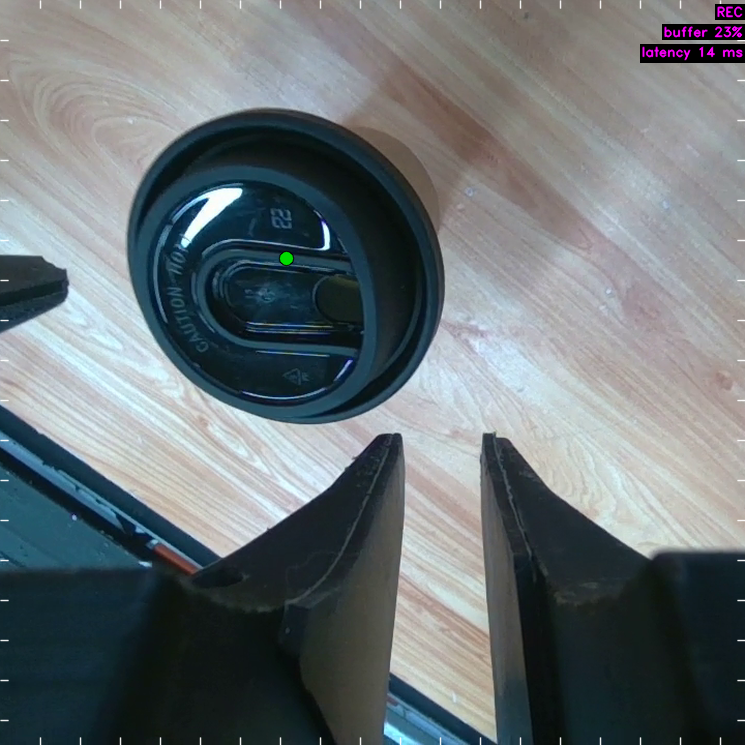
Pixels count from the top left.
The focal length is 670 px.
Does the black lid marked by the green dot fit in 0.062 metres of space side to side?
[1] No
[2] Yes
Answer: [1] No
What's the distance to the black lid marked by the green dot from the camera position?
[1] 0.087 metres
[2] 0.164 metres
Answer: [2] 0.164 metres
